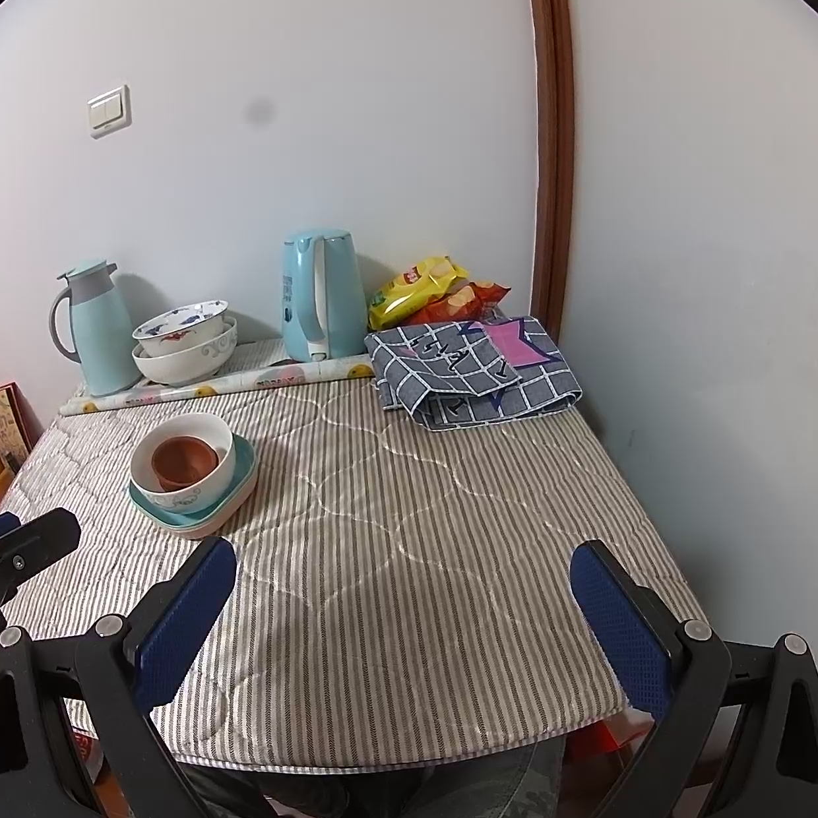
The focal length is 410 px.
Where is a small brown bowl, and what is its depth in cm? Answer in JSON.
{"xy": [181, 460], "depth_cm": 39.1}
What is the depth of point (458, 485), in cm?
44.1
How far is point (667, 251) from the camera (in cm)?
42.3
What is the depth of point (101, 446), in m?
0.50
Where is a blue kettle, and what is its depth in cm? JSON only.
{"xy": [324, 302], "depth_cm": 57.8}
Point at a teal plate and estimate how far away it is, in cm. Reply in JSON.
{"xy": [243, 450], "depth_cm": 42.6}
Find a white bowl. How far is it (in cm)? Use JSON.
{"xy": [199, 424], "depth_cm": 41.9}
